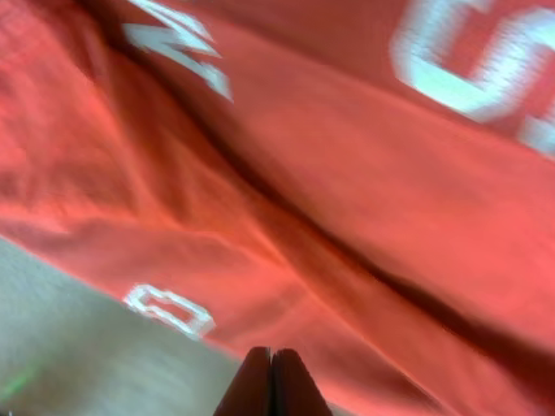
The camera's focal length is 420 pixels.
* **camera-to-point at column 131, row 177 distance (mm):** 169
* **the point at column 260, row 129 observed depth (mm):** 148
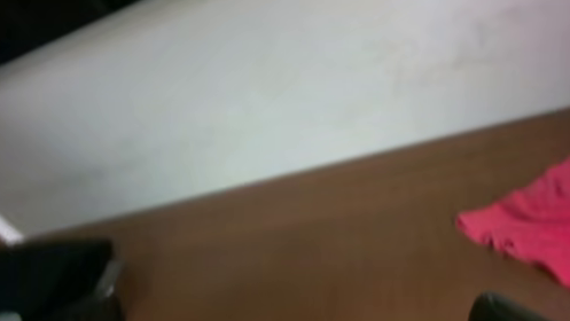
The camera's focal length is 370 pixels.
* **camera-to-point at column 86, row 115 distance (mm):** 768
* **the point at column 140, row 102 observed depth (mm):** 731
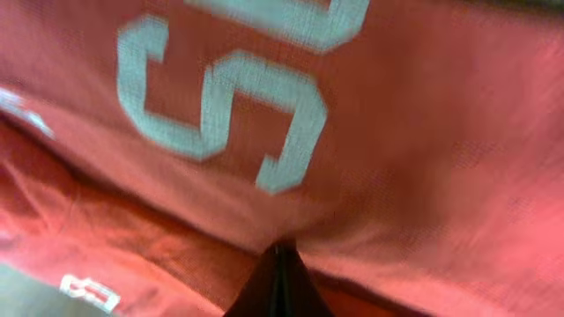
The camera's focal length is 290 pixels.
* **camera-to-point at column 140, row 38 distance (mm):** 72
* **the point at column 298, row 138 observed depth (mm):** 73
